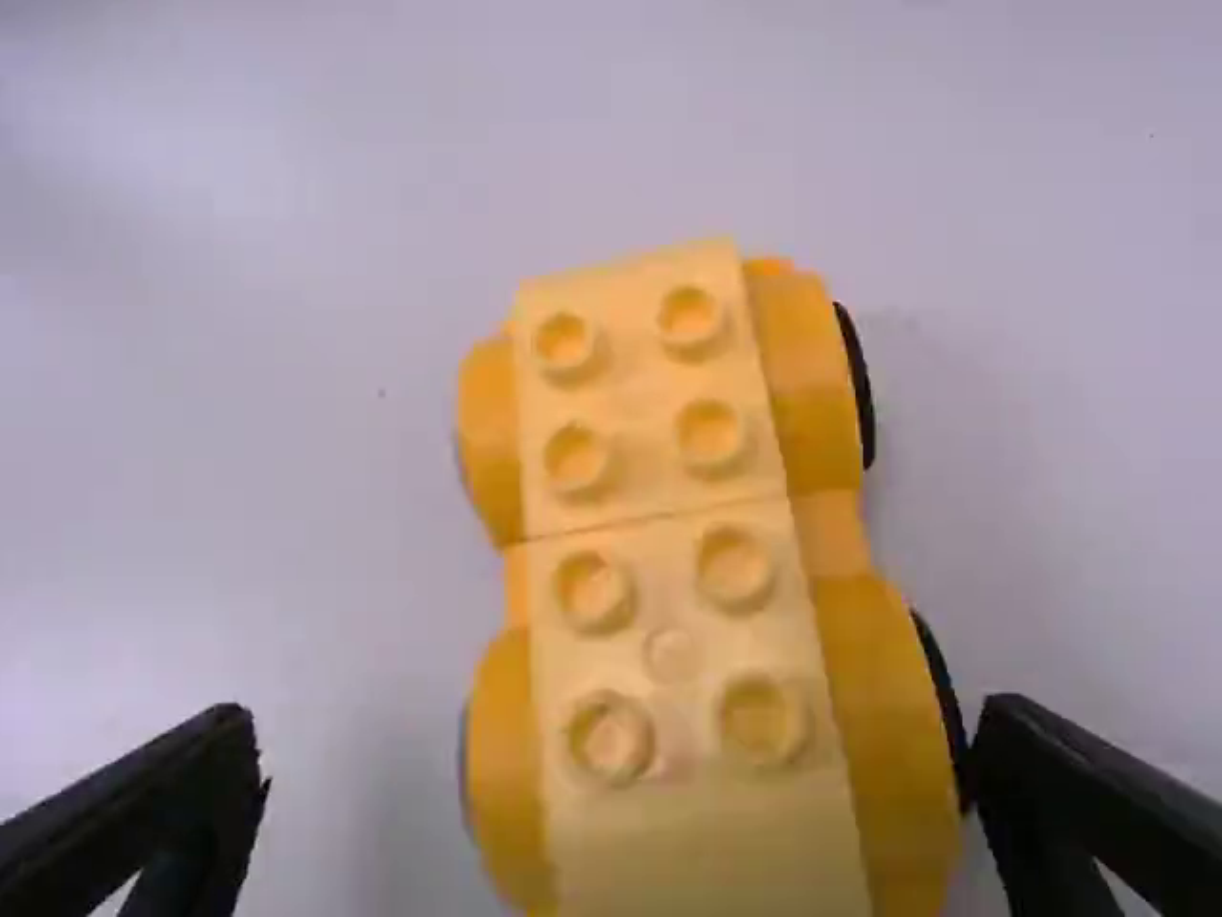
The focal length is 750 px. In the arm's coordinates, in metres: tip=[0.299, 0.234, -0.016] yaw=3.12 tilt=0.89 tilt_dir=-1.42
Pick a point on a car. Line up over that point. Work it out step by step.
Car: pixel (667, 572)
Going straight down, the gripper lands at: (618, 741)
Gap right in the picture ≈ 0.010 m
Gap up in the picture ≈ 0.017 m
Picture right, in the arm's axes = (cos(yaw), sin(yaw)) = (cos(3.12), sin(3.12)) = (-1.000, 0.022)
Picture up, in the arm's axes = (-sin(yaw), cos(yaw)) = (-0.022, -1.000)
Move = gap right * picture right + gap up * picture up = 0.010 * (-1.000, 0.022) + 0.017 * (-0.022, -1.000) = (-0.010, -0.017) m
New position = tip + move = (0.299, 0.234) + (-0.010, -0.017) = (0.289, 0.217) m
Distance to move = sqrt((-0.010)^2 + (-0.017)^2) = 0.01972 m
Lined up already (within 0.02 m)? 0.01972 < 0.02, so yes
